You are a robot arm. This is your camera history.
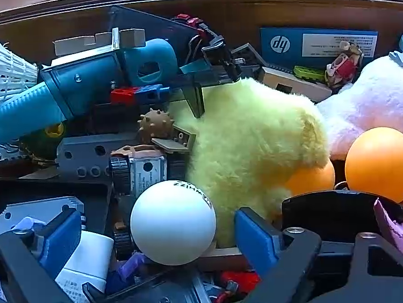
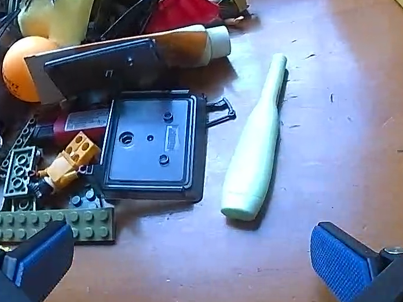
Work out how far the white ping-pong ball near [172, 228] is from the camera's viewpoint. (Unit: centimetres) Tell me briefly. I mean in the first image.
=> Approximately 14.2 centimetres.
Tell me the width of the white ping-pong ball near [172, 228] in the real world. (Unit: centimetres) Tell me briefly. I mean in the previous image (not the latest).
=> The white ping-pong ball near [172, 228]: about 3.9 centimetres.
